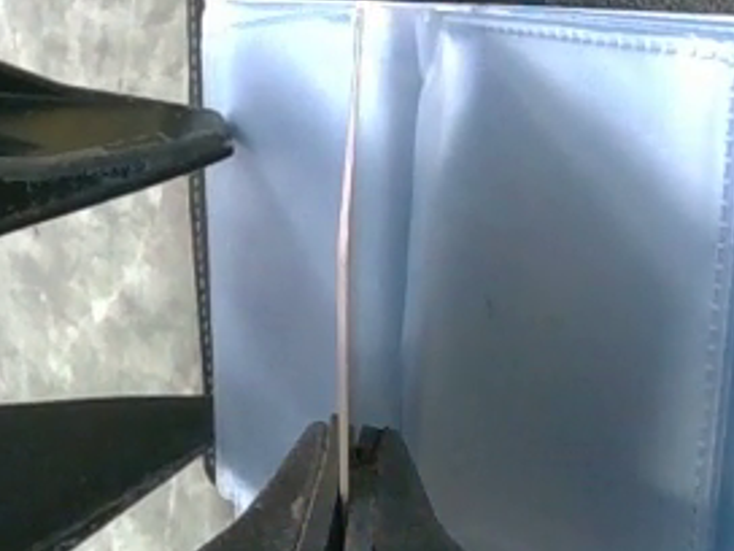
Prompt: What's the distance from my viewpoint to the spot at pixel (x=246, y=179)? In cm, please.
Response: 21.0

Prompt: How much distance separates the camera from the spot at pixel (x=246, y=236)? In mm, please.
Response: 214

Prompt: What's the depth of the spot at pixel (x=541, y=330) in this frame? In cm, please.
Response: 15.4

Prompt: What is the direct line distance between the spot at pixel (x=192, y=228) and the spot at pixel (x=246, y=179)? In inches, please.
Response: 1.6

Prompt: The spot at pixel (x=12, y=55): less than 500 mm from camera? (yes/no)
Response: Yes

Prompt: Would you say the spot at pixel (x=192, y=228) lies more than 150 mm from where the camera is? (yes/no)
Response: Yes

